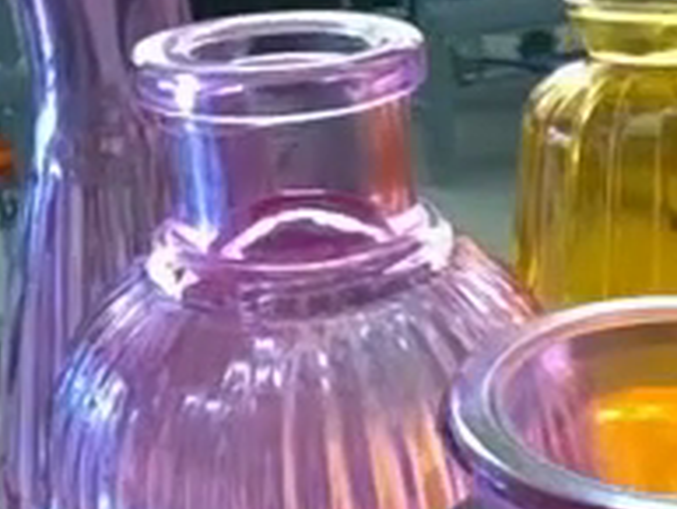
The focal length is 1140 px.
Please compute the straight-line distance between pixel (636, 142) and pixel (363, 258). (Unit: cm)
12 cm.

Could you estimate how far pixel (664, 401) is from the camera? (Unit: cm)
10 cm.

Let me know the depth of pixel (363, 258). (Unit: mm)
119 mm.

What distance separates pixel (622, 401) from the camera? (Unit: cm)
10 cm.

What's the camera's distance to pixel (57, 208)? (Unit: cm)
18 cm.

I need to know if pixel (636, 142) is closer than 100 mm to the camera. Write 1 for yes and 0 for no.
0

